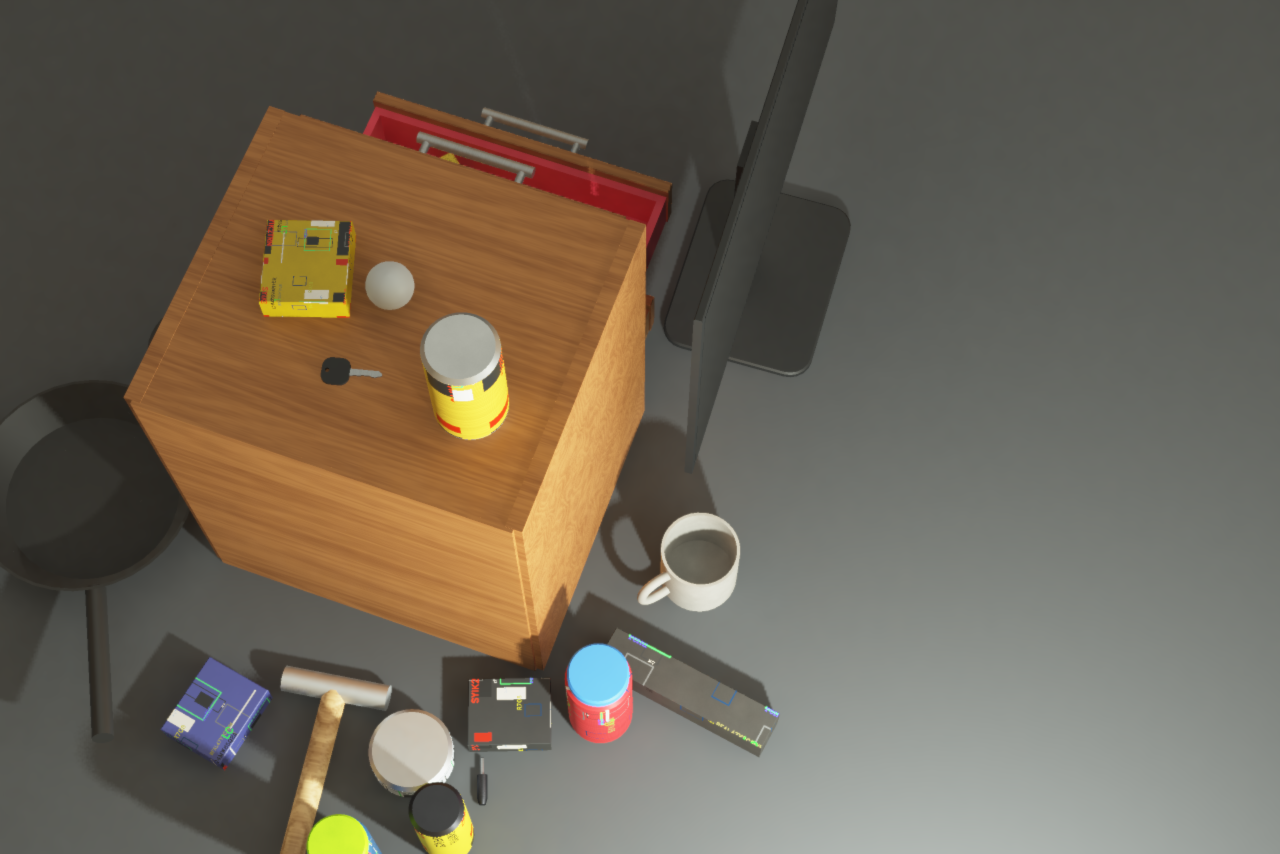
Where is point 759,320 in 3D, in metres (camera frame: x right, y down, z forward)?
(0.133, -0.119, 2.224)

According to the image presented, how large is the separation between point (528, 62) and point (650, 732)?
82.4 centimetres

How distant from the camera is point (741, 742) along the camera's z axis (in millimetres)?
2025

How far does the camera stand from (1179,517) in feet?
7.036

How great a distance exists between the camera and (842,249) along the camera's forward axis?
225.9 cm

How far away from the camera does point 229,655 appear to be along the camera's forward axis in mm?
2083

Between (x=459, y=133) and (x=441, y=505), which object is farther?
(x=459, y=133)

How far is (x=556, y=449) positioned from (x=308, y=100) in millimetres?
809

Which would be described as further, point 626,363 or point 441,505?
point 626,363

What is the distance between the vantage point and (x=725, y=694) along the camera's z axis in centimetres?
202.6

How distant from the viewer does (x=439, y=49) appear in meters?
2.374

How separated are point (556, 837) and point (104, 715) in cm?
46.7

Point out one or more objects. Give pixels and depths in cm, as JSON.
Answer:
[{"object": "box", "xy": [217, 713], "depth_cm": 202.8}]

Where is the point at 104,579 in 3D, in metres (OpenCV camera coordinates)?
(-0.562, 0.160, 2.093)

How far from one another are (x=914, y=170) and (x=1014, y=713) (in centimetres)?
64.8

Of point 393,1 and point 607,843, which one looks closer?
point 607,843

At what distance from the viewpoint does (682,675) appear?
2033 millimetres

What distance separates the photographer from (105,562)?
2119mm
